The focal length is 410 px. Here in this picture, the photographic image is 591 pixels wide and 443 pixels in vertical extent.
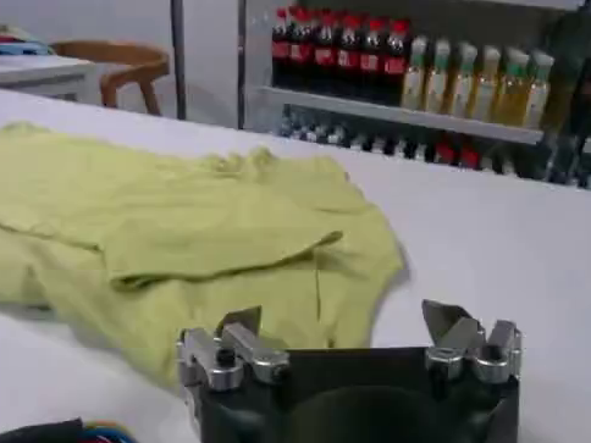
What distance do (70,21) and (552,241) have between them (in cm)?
245.1

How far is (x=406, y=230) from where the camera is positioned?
38.5 centimetres

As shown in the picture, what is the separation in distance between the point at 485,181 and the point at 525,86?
2.581 feet

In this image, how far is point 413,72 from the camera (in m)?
1.180

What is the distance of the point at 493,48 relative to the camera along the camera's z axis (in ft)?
3.667

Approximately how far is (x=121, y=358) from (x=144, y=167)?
0.947 feet

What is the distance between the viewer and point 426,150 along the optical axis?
1370 millimetres

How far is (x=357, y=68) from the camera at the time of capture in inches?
48.67

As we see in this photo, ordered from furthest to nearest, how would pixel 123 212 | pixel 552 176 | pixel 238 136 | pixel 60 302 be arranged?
pixel 552 176 → pixel 238 136 → pixel 123 212 → pixel 60 302

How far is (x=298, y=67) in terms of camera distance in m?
1.305

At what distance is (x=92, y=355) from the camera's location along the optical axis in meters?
0.231

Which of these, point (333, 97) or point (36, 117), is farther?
point (333, 97)

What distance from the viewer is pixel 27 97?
719 mm

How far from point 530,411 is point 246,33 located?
4.011 feet

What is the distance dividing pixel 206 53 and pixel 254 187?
5.723 ft

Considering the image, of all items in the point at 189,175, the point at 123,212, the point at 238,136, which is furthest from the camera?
the point at 238,136

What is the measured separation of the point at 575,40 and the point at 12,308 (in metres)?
1.305

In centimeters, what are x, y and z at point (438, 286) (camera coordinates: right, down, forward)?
(11.2, 5.0, 30.5)

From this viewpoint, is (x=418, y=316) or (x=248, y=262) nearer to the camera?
(x=418, y=316)

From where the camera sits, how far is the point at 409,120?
1217 millimetres

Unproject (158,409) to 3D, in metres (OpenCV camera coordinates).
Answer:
(-0.067, 0.092, 0.203)

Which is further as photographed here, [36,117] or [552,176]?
[552,176]

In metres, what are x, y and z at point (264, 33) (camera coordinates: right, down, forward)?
(-0.129, -0.801, 1.754)
